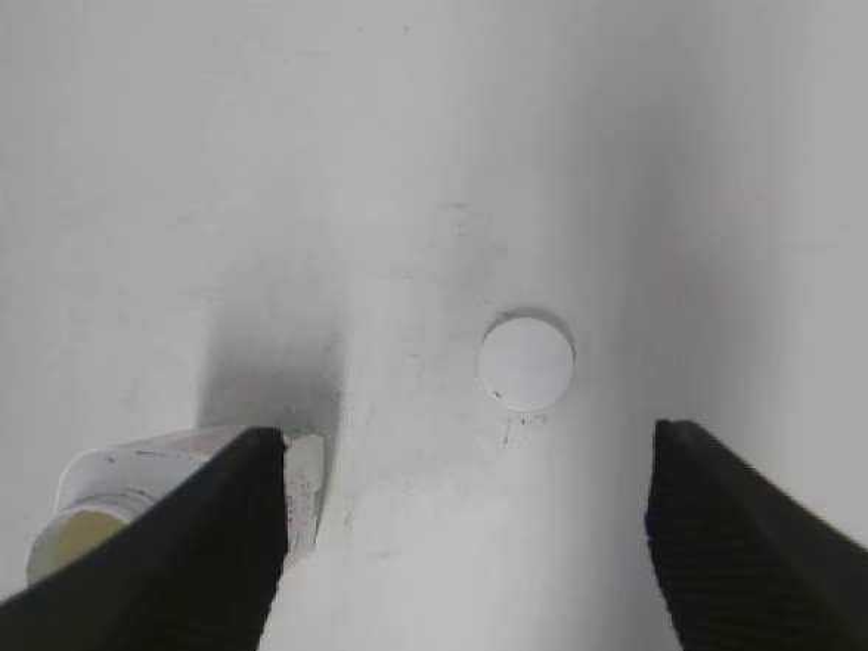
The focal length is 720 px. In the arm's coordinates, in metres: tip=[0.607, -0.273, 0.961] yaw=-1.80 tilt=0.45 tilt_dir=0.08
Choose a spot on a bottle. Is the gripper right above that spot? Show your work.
Bottle: pixel (111, 495)
Spot straight below the gripper: (521, 388)
Offset right in the picture ≈ -0.108 m
Offset up in the picture ≈ -0.021 m
Picture right, in the arm's axes = (cos(yaw), sin(yaw)) = (cos(-1.80), sin(-1.80)) = (-0.227, -0.974)
Picture up, in the arm's axes = (-sin(yaw), cos(yaw)) = (0.974, -0.227)
Move = offset right × picture right + offset up × picture up = -0.108 × (-0.227, -0.974) + (-0.021) × (0.974, -0.227) = (0.004, 0.110) m
Goal = tip + move = (0.607, -0.273) + (0.004, 0.110) = (0.611, -0.163) m
Length of the move = √(0.004² + 0.110²) = 0.110 m
Lined up (within 0.02 m)? 0.110 ≥ 0.02, so no
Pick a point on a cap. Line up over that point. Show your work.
Cap: pixel (527, 362)
Spot straight below the gripper: (521, 388)
Offset right in the picture ≈ 0.003 m
Offset up in the picture ≈ 0.011 m
Picture right, in the arm's axes = (cos(yaw), sin(yaw)) = (cos(-1.80), sin(-1.80)) = (-0.227, -0.974)
Picture up, in the arm's axes = (-sin(yaw), cos(yaw)) = (0.974, -0.227)
Move = offset right × picture right + offset up × picture up = 0.003 × (-0.227, -0.974) + 0.011 × (0.974, -0.227) = (0.010, -0.005) m
Goal = tip + move = (0.607, -0.273) + (0.010, -0.005) = (0.617, -0.278) m
Length of the move = √(0.010² + (-0.005)²) = 0.011 m
Lined up before moving (within 0.02 m)? 0.011 < 0.02, so yes
